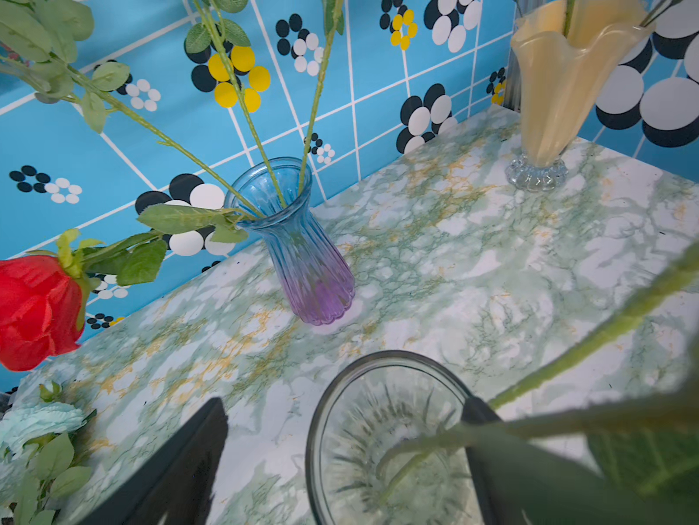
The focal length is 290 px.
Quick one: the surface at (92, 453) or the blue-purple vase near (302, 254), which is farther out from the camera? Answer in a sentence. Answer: The surface at (92, 453) is deeper.
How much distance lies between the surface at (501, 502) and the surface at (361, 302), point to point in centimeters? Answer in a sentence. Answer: It comes to 38.7 cm.
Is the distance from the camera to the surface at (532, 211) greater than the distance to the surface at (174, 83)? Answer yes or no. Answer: yes
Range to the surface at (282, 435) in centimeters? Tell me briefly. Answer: Roughly 37.7 cm.
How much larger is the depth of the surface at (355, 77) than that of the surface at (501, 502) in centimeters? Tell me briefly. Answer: About 43.2 cm.
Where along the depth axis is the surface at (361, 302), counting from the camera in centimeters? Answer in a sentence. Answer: It's about 46.3 cm away.
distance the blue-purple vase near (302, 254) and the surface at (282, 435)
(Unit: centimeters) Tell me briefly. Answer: Approximately 21.6 cm.
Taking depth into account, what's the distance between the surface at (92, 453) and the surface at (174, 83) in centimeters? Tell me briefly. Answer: Roughly 50.3 cm.
